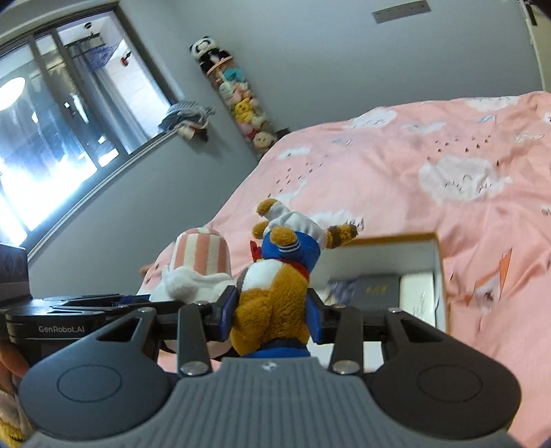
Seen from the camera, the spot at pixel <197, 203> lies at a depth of 1.82 meters.
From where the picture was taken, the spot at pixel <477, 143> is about 0.46 meters away.
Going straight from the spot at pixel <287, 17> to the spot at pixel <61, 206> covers 1.99 meters.
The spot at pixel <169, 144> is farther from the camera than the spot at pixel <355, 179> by 1.10 meters.
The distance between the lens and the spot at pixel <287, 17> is 1.43 meters.
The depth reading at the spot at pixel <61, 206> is 1.10 meters.
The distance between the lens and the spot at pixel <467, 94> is 1.20 meters.
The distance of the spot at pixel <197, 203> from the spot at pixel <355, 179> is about 1.46 meters.
